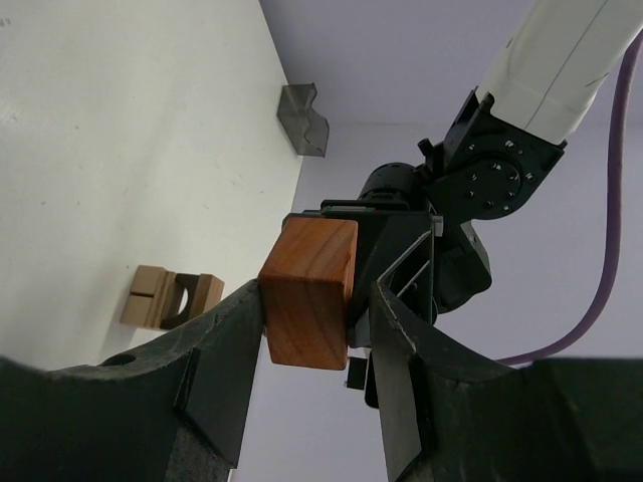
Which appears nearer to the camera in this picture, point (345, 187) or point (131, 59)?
point (131, 59)

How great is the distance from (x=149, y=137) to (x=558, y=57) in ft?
1.25

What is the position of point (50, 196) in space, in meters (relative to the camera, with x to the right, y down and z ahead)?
(-0.224, -0.034, 0.313)

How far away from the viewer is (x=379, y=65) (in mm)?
790

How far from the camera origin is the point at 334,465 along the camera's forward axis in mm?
665

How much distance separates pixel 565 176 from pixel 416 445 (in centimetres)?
88.4

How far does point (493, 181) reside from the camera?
0.808 feet

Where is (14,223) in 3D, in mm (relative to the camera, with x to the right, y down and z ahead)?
(-232, -11, 287)

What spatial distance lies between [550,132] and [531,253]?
587mm

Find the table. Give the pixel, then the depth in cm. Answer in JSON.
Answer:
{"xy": [122, 151], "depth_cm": 38.3}

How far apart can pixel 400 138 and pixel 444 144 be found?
0.66 metres

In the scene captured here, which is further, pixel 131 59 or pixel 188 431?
pixel 131 59

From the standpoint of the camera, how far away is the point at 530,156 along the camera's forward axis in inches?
9.30

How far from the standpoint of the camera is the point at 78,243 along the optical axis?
0.34 metres

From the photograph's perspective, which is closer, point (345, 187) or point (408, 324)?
point (408, 324)

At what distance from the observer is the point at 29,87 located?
291mm

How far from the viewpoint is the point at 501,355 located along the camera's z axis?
686 mm

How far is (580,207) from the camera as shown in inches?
30.20
